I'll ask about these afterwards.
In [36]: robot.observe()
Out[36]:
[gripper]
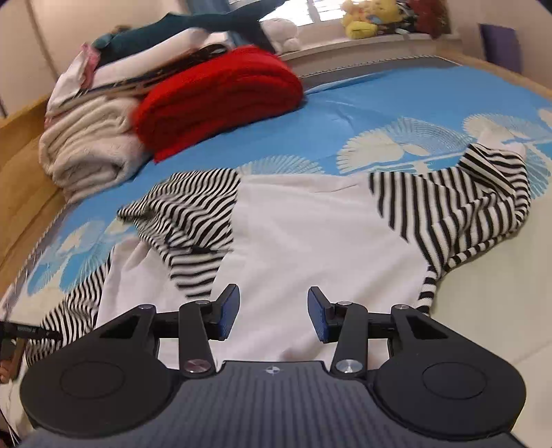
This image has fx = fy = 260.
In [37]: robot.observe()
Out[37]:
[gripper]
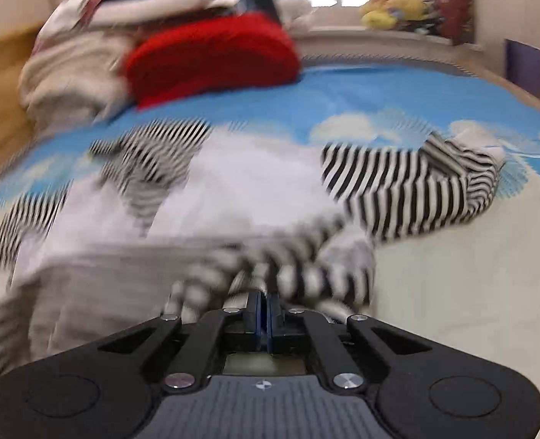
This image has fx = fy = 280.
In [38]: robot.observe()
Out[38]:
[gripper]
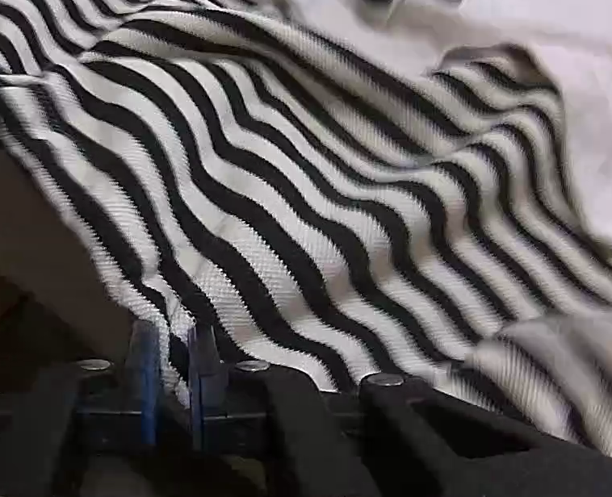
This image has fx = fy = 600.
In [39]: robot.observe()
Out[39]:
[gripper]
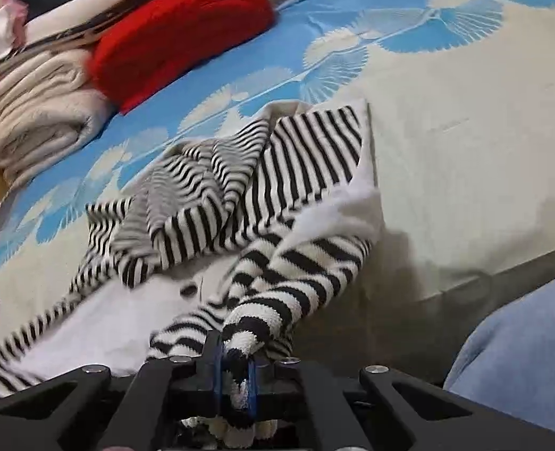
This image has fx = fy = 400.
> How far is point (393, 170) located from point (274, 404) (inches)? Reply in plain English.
Best guess: 14.8 inches.
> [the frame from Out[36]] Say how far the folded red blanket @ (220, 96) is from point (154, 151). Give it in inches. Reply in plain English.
Looks like 12.9 inches.
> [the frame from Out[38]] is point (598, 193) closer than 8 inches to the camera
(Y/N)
N
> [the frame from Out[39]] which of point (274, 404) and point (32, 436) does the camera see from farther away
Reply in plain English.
It's point (274, 404).
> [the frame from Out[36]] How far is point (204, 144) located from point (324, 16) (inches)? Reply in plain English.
Somewhere around 65.9 inches.
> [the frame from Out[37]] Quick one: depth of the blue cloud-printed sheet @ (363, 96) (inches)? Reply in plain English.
Around 27.7 inches.
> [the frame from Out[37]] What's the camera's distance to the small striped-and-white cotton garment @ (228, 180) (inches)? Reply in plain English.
About 16.3 inches.
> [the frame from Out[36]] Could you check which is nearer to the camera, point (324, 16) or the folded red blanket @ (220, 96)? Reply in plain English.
I'd say the folded red blanket @ (220, 96).
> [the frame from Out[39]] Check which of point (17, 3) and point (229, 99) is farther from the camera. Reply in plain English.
Farther: point (17, 3)
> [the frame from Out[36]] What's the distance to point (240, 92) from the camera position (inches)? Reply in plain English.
Point (240, 92) sits about 27.9 inches away.
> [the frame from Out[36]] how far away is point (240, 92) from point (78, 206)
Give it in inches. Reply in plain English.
They're about 32.9 inches apart.
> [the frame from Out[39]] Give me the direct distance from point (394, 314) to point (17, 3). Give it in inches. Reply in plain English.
roughly 60.0 inches
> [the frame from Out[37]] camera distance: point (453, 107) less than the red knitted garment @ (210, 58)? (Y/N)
Y
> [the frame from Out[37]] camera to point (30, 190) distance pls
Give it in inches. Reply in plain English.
Point (30, 190) sits about 23.3 inches away.
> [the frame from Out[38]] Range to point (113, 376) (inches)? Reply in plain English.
Its depth is about 3.8 inches.
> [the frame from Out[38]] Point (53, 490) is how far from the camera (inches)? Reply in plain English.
The depth is 2.3 inches.
